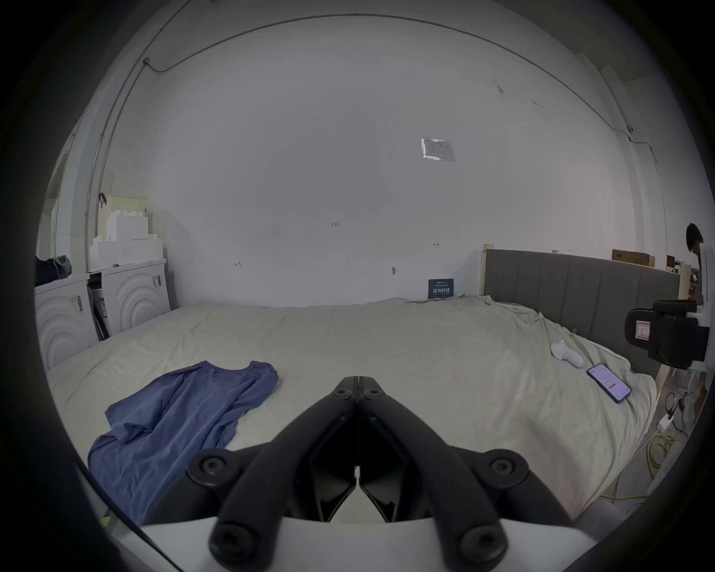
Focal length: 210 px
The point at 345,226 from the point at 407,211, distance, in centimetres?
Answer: About 37.9 centimetres
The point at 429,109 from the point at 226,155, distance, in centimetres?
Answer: About 141.0 centimetres
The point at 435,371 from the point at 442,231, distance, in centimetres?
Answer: About 96.6 centimetres
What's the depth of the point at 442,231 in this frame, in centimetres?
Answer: About 121.2 centimetres
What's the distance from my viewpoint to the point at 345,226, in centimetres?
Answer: About 119.2 centimetres
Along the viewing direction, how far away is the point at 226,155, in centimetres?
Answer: About 106.6 centimetres
